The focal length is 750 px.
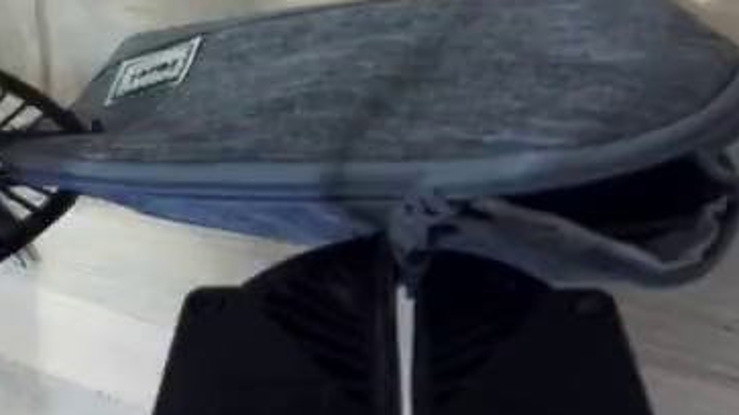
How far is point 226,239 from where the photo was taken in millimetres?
315

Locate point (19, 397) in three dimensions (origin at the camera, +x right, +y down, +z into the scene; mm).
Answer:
(-181, 98, 393)

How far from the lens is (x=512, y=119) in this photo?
0.188 m

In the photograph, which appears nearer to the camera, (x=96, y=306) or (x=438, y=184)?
(x=438, y=184)

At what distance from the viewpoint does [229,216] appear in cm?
21.4

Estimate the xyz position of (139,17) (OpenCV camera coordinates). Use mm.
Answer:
(-93, -77, 304)

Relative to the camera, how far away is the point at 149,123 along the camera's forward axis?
0.732ft

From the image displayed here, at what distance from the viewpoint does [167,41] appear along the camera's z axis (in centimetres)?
26.0

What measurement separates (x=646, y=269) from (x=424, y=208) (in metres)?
0.060

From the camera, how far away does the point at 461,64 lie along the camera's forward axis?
18.9cm

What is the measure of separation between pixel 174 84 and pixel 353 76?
0.071m

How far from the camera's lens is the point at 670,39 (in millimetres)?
196

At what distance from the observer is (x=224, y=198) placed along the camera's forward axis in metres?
0.200

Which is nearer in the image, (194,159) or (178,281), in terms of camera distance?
(194,159)

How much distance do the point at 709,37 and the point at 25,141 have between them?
201 mm

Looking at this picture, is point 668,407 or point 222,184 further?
point 668,407

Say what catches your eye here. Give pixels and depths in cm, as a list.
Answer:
- bag (406,80): 19.3 cm

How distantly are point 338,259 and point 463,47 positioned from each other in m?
0.068
